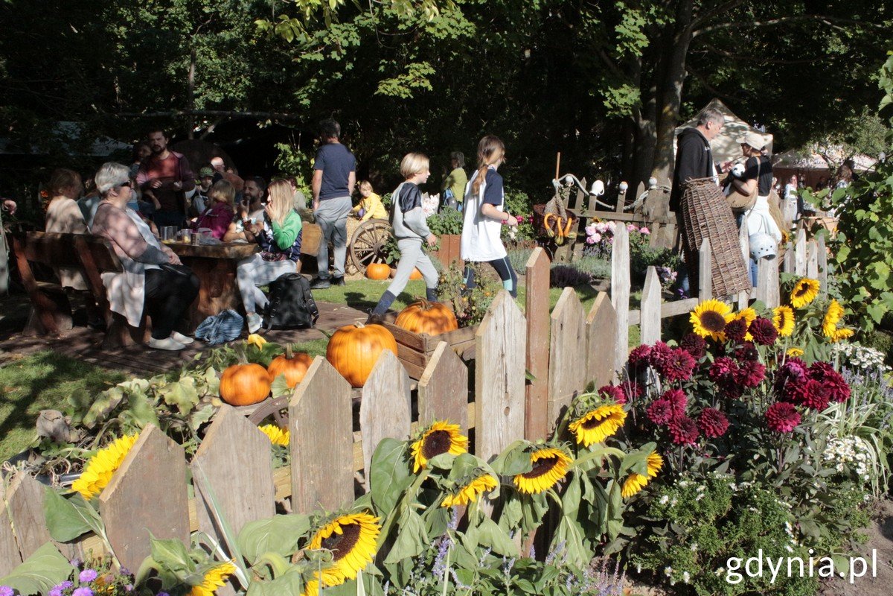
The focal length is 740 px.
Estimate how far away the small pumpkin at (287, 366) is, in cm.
375.4
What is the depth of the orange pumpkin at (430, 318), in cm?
434.4
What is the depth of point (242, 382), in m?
3.539
